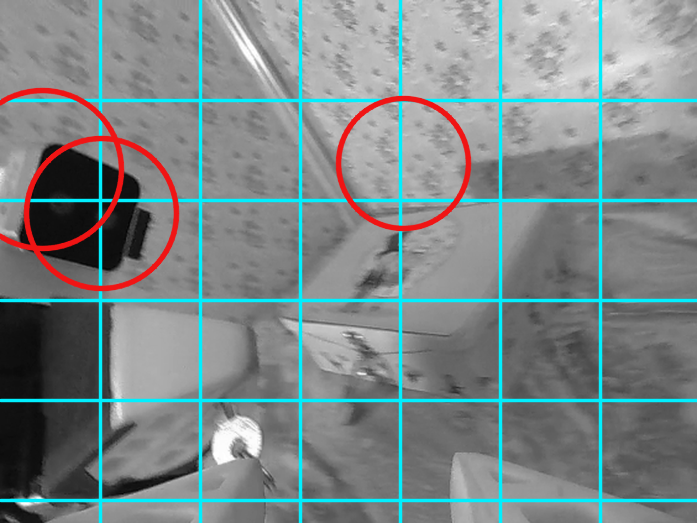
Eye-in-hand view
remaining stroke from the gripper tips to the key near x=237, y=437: 1.1cm
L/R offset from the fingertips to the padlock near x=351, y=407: 0.4cm left
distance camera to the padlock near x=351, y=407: 46.4cm
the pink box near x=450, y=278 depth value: 40.0cm
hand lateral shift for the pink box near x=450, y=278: 7.8cm right
